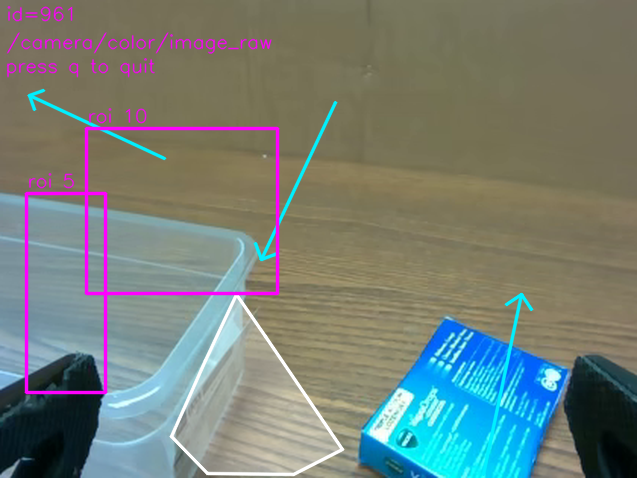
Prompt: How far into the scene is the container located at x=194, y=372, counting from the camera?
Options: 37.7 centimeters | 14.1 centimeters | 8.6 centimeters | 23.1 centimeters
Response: 23.1 centimeters

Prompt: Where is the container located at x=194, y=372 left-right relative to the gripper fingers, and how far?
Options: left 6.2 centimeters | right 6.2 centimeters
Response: left 6.2 centimeters

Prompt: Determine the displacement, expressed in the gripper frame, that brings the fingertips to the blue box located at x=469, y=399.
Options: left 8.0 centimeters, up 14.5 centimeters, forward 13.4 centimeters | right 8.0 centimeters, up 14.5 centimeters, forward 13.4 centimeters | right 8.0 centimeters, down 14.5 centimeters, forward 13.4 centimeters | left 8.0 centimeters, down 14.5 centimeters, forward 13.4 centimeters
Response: right 8.0 centimeters, down 14.5 centimeters, forward 13.4 centimeters

